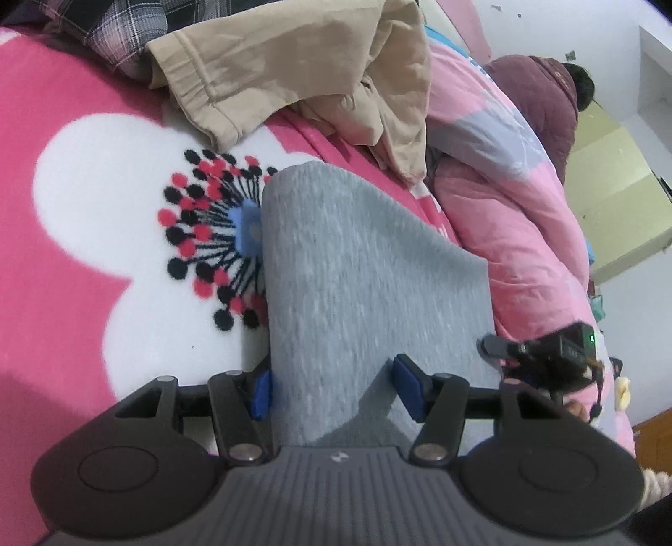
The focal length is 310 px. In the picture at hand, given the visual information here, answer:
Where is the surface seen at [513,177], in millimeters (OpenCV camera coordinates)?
(276, -173, 416)

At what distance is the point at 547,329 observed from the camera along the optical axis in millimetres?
415

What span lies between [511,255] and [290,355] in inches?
17.42

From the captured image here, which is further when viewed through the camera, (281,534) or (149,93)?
(149,93)

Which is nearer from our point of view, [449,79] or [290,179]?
[290,179]

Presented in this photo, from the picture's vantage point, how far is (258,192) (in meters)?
0.176

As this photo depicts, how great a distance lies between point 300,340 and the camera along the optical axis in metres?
0.114

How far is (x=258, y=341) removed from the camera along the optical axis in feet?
0.447

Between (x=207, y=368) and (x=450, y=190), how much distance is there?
48.8 cm

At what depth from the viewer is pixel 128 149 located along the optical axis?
11.4 cm

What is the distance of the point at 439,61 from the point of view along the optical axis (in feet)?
1.339

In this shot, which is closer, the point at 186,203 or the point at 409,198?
the point at 186,203

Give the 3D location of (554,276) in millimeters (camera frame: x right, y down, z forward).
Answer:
(353, -17, 423)

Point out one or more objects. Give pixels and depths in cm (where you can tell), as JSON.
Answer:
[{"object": "folded grey garment", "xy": [357, 269], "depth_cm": 13.6}, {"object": "rolled pink quilt", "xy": [504, 209], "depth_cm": 44.9}, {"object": "plaid garment", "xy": [122, 30]}, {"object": "maroon jacket", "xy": [542, 97], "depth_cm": 63.7}, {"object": "pink flowered blanket", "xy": [84, 189], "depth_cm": 9.2}]

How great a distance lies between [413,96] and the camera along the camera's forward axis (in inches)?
11.77

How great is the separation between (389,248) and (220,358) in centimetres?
9.8

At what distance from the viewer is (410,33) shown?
0.668ft

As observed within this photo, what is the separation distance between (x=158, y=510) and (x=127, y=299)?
81mm
